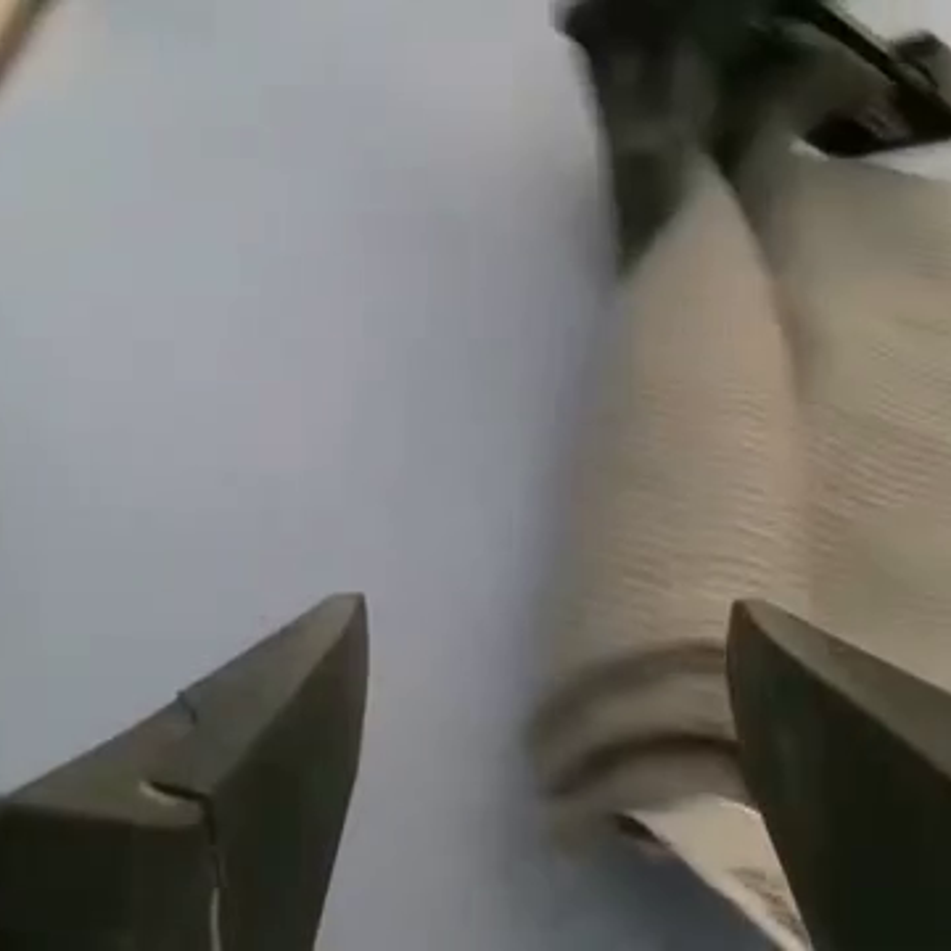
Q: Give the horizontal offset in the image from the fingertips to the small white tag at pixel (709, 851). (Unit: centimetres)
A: right 2.7
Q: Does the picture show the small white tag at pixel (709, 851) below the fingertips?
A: yes
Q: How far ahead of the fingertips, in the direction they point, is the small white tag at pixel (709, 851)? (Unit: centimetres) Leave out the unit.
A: 1.1
